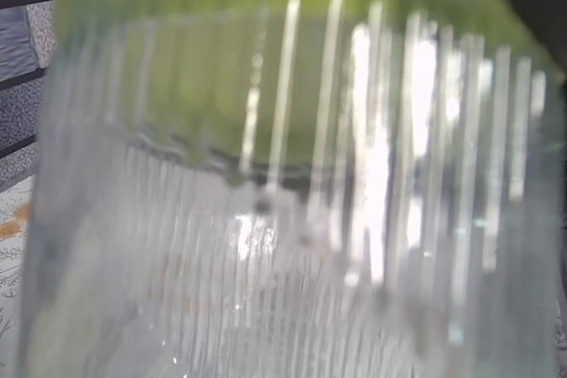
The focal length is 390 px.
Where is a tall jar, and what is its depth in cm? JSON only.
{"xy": [293, 252], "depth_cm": 5.6}
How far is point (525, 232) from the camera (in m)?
0.061
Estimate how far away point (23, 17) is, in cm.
54.3
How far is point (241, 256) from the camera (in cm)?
5.6
